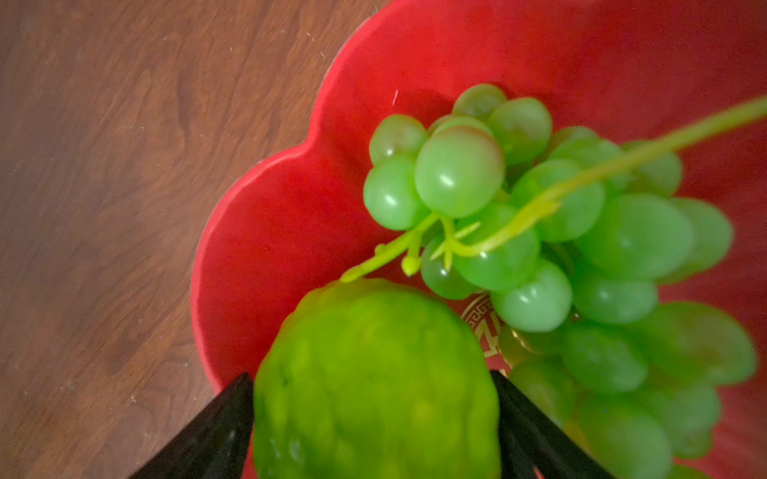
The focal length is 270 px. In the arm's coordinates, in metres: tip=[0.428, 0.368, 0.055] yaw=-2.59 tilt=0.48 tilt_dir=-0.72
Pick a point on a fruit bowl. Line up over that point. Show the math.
Fruit bowl: at (419, 45)
Spot straight below the gripper: (366, 387)
Error right in the image ≈ 0.018 m
Error up in the image ≈ 0.106 m
Image right, in the arm's axes = (cos(yaw), sin(yaw)) = (cos(-2.59), sin(-2.59)) = (-0.852, -0.524)
Image up, in the arm's axes = (-sin(yaw), cos(yaw)) = (0.524, -0.852)
Move = error right × image right + error up × image up = 0.018 × (-0.852, -0.524) + 0.106 × (0.524, -0.852) = (0.040, -0.100) m
Goal = tip + move = (0.428, 0.368) + (0.040, -0.100) = (0.468, 0.268) m
Distance to move = √(0.040² + (-0.100)²) = 0.108 m
Already lined up (within 0.02 m)? 0.108 ≥ 0.02, so no
